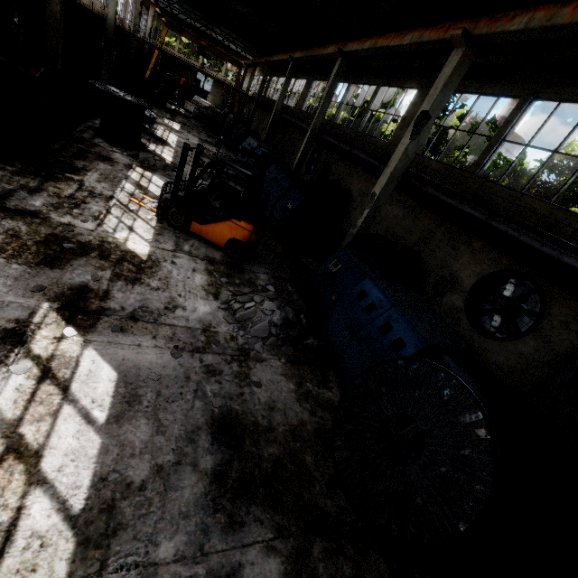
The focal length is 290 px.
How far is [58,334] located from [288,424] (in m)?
3.68

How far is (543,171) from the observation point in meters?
17.5

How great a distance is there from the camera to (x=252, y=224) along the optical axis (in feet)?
25.6

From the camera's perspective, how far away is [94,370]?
3.98 metres

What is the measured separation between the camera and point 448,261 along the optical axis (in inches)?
420

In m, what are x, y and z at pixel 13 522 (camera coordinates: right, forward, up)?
(-2.45, 2.57, -2.07)

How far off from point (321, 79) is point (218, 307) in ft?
86.7

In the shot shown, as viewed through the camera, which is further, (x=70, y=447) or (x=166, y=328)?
(x=166, y=328)

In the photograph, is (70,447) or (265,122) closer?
(70,447)

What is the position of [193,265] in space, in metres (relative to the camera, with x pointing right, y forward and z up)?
(-2.37, 7.19, 0.60)

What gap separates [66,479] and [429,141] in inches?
1038

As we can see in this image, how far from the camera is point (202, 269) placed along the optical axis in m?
7.20

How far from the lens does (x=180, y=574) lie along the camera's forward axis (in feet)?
9.00

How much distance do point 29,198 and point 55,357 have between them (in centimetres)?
482

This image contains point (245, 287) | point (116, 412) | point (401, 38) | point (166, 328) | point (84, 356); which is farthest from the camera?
point (401, 38)

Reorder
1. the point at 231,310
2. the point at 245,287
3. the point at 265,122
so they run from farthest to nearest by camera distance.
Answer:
the point at 265,122, the point at 245,287, the point at 231,310

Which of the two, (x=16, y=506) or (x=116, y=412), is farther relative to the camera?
(x=116, y=412)

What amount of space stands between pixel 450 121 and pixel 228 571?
27617 mm

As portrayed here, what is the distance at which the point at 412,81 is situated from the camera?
1445 centimetres

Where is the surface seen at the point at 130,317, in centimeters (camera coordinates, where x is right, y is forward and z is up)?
(-274, 500, -49)

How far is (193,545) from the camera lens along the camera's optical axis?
9.69 ft

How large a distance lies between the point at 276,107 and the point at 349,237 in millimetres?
19095

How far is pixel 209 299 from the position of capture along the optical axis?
20.8 ft
